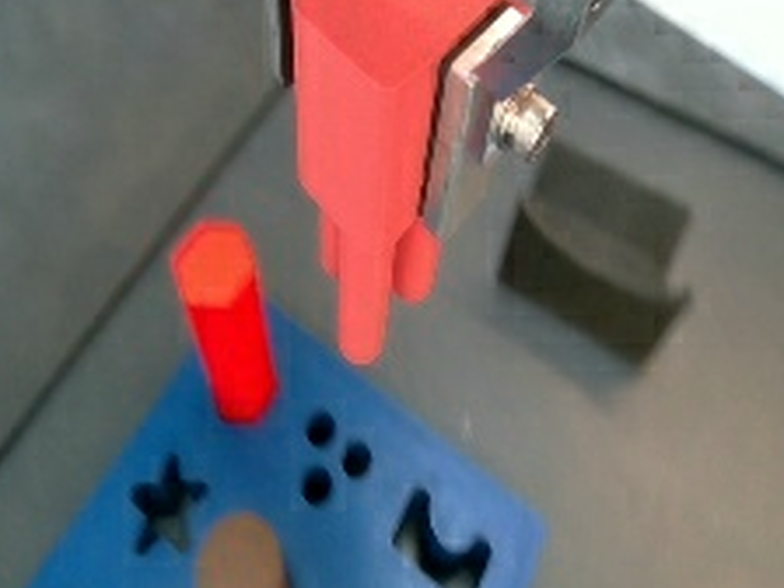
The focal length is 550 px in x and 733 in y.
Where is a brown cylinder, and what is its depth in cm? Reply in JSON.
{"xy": [243, 575], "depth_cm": 25.5}
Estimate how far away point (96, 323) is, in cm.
43.1
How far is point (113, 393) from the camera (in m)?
0.406
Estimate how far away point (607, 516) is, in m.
0.361
